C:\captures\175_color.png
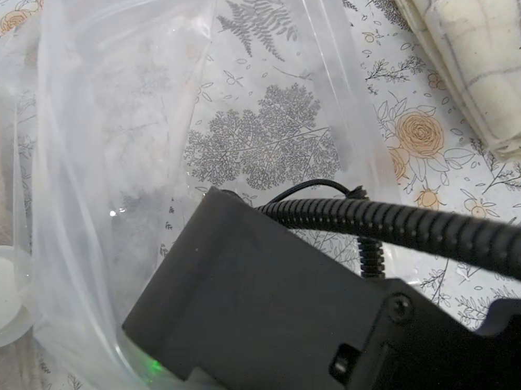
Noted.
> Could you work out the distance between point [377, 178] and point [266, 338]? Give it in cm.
23.2 centimetres
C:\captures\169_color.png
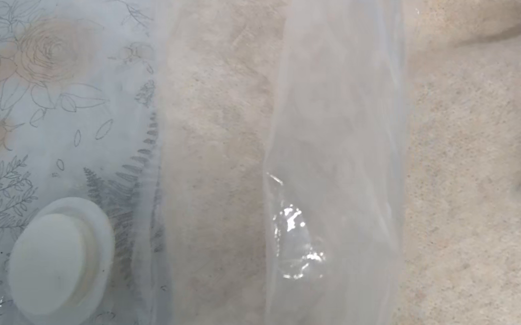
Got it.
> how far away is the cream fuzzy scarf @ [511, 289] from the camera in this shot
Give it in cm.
12.1 centimetres
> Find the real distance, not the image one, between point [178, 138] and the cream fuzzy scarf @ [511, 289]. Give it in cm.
18.1 centimetres
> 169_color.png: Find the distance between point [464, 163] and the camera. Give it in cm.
14.7 centimetres
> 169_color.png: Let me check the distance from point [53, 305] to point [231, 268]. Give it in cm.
8.2 centimetres
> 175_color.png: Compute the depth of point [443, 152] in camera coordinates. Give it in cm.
31.0 centimetres
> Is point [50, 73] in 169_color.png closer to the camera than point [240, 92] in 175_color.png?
yes
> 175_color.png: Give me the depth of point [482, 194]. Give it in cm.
30.3 centimetres
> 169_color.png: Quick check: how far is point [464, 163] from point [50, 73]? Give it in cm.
23.3 centimetres
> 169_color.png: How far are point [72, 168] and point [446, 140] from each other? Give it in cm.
19.6 centimetres
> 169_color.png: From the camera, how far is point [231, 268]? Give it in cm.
18.2 centimetres
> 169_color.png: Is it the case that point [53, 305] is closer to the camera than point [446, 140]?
no
